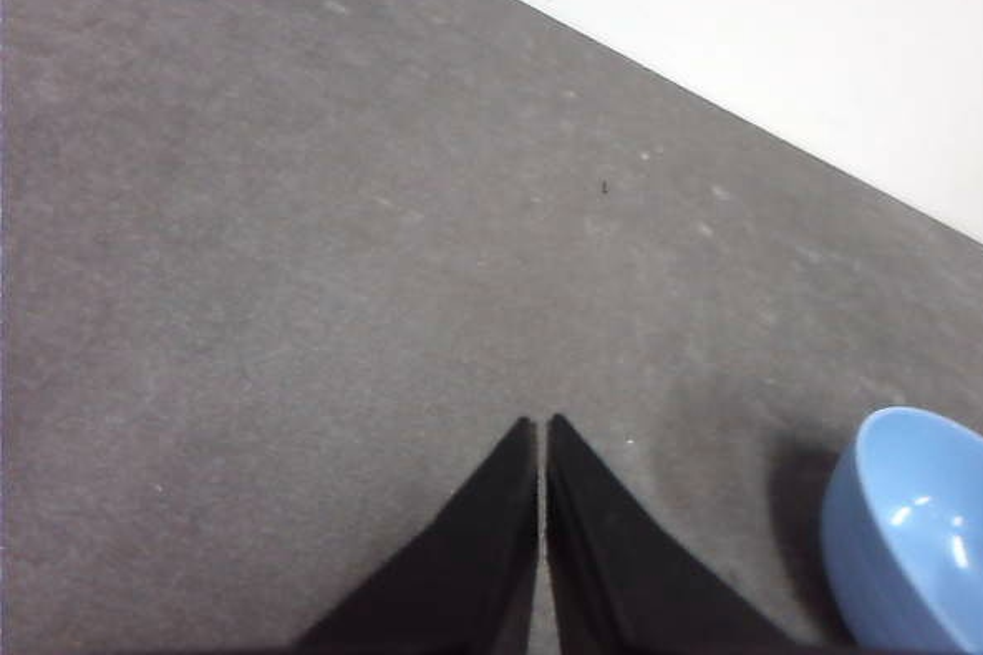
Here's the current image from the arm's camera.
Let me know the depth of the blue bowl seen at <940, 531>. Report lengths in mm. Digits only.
332
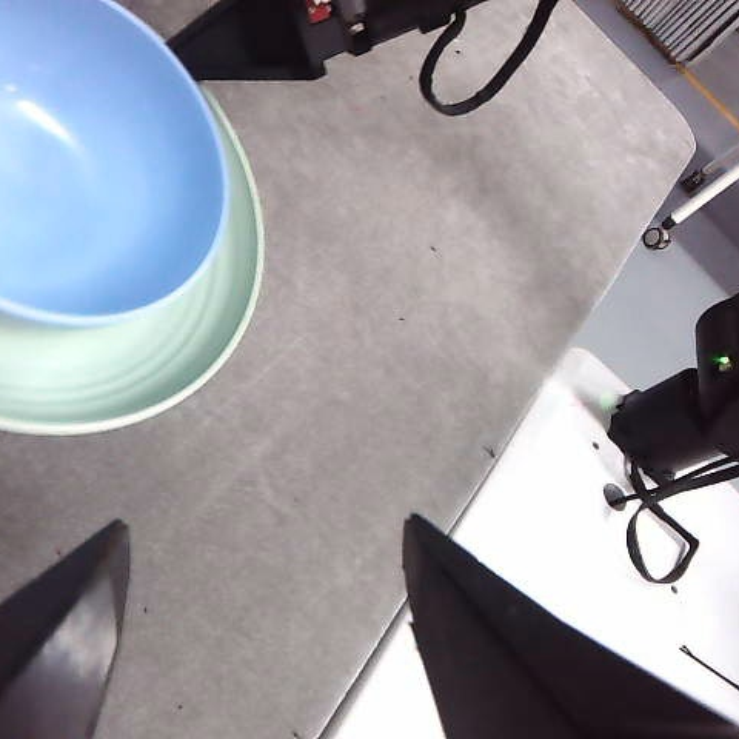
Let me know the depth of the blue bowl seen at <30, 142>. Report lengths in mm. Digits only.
321
